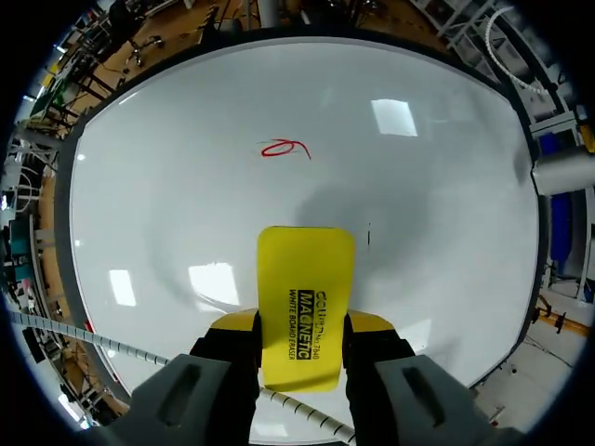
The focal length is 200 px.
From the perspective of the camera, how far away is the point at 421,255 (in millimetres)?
162

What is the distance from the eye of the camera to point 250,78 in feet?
0.499

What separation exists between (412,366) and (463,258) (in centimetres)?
18.7

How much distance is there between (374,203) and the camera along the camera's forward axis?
159 millimetres

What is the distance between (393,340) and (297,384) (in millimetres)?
61

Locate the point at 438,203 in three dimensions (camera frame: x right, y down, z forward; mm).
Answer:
(136, -25, 161)

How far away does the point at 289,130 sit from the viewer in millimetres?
155

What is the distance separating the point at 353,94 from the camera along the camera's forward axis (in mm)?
155

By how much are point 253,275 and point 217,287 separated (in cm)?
3.7

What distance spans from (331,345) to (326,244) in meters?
0.051

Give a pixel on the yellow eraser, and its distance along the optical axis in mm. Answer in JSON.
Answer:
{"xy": [305, 307], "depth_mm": 86}

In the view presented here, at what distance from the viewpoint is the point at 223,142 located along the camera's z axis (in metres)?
0.154

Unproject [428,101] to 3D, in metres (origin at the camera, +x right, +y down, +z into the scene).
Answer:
(0.145, -0.145, 0.157)

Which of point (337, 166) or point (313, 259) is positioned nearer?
point (313, 259)

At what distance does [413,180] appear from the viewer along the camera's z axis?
16.0 cm

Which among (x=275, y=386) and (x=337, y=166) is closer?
(x=275, y=386)

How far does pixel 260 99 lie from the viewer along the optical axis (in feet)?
0.503
